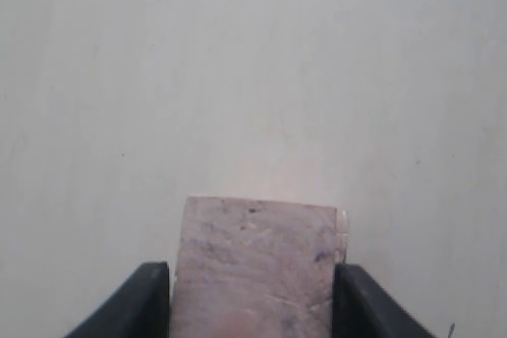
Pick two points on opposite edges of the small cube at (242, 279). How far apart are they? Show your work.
Physical size ≈ 4.0 cm
Opposite edges: (176, 273), (331, 288)
Apparent size = √((331 - 176)² + (288 - 273)²) = 156 px
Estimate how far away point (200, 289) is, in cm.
12.9
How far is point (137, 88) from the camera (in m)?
0.385
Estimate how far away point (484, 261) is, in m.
0.337
